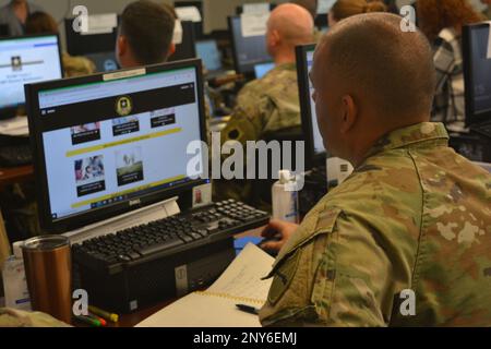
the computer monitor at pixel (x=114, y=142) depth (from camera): 2.30 m.
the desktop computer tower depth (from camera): 2.21 m.
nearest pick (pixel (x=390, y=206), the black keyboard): Pixel (x=390, y=206).
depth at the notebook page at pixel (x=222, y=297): 2.20 m.
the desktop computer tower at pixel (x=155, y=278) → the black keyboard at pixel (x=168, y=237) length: 0.09 m.
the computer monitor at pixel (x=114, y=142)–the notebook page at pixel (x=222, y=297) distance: 0.37 m.
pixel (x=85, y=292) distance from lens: 2.17 m.
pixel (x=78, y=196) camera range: 2.26 m.
